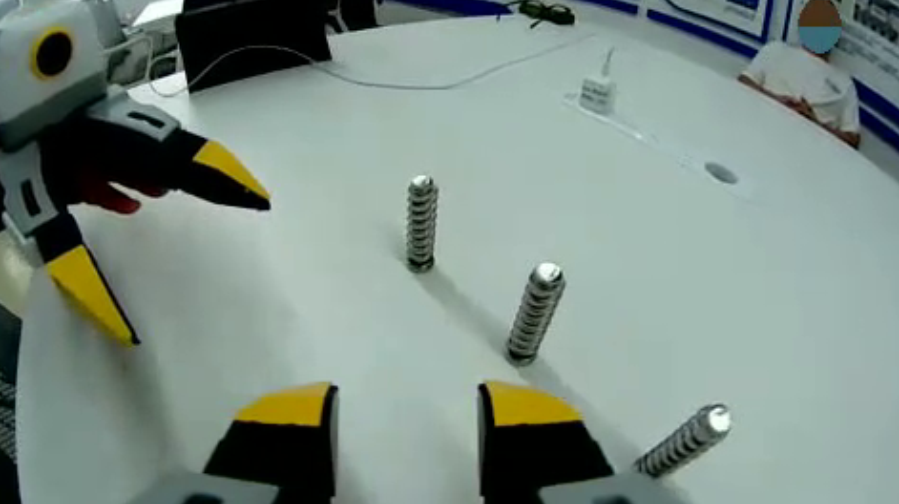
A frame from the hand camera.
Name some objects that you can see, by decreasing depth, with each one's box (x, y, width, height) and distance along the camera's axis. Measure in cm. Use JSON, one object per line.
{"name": "white power adapter", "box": [578, 48, 39, 68], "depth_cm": 40.9}
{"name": "silver metal spring", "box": [407, 176, 32, 97], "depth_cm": 21.5}
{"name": "silver metal spring", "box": [506, 262, 59, 103], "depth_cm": 15.0}
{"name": "silver metal spring", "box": [634, 405, 97, 74], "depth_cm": 8.8}

